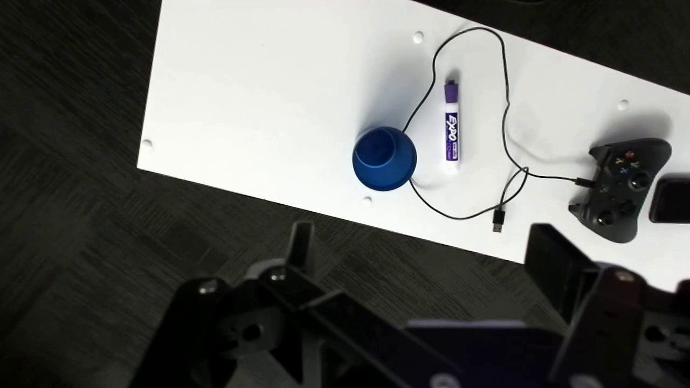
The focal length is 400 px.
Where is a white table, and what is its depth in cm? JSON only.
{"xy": [259, 81], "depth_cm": 50.7}
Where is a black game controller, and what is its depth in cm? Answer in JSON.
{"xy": [620, 188], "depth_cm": 53.3}
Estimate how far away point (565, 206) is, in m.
0.578
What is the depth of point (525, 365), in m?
0.084
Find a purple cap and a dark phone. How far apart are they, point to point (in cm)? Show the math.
Purple cap: at (452, 94), depth ~ 51.3 cm
Dark phone: at (671, 199), depth ~ 57.2 cm
Offset in the image plane ~ 36.0 cm
Depth offset = 57.2 - 51.3 = 5.9 cm
Straight-line distance = sqrt(offset in the image plane**2 + depth offset**2) = sqrt(36.0**2 + 5.9**2) = 36.5 cm
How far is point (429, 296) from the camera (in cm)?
138.4
